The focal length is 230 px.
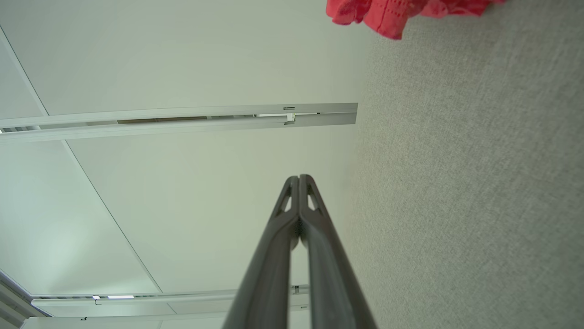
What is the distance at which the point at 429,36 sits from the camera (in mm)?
191

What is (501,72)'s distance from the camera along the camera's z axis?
0.422ft

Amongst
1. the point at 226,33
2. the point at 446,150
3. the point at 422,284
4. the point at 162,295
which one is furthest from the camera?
the point at 162,295

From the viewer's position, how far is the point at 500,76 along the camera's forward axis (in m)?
0.130

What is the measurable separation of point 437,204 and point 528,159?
82 millimetres

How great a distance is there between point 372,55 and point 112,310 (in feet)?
6.082

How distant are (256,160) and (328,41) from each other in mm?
433

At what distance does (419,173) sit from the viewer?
0.213 m

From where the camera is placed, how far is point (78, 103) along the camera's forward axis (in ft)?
2.210

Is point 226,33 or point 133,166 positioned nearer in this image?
point 226,33

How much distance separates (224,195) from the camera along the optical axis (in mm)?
869

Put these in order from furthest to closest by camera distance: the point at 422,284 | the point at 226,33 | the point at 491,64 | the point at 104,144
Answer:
the point at 104,144, the point at 226,33, the point at 422,284, the point at 491,64

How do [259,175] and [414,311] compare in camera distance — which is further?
[259,175]

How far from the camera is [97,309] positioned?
127.3cm

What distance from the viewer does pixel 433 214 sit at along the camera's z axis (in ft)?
0.640

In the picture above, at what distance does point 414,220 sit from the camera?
22.4 centimetres

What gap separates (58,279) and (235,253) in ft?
3.269

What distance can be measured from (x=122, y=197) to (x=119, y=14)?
624 millimetres

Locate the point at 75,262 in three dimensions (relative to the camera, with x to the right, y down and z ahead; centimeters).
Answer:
(-106.3, 48.6, 104.3)

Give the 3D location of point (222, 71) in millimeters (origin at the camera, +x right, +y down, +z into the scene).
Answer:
(-203, -262, 645)

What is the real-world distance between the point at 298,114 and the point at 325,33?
23.7 centimetres

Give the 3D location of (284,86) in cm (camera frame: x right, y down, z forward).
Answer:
(-2.6, -22.7, 67.3)
